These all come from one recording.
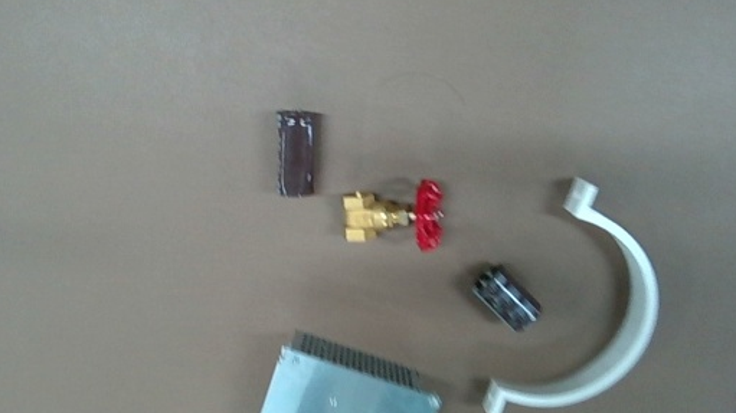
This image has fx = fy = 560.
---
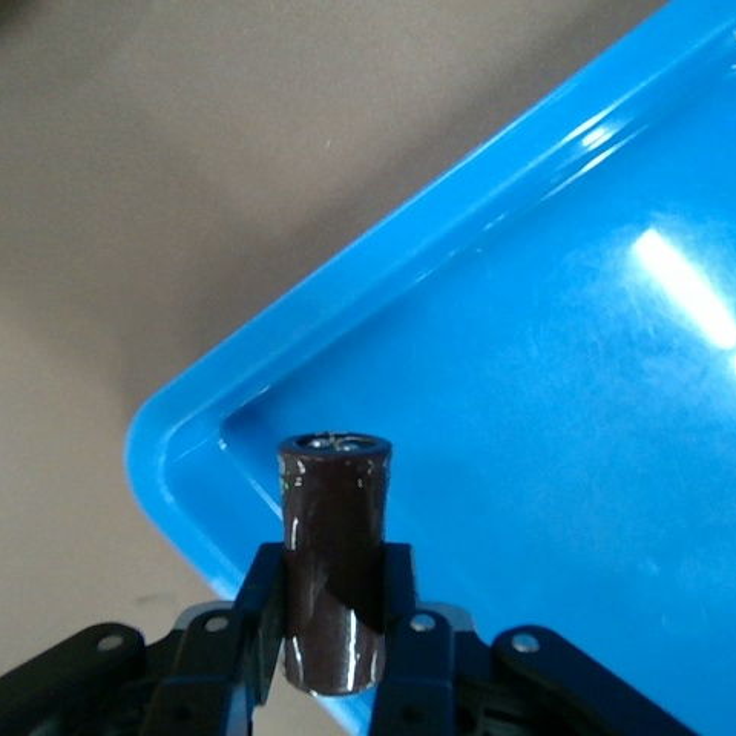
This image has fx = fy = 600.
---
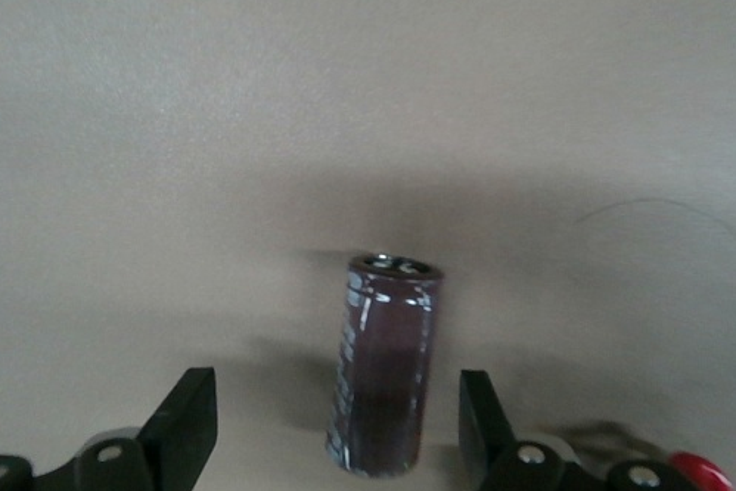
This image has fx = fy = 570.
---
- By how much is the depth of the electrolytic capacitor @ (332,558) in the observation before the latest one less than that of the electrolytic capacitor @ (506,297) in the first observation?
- 28.0 centimeters
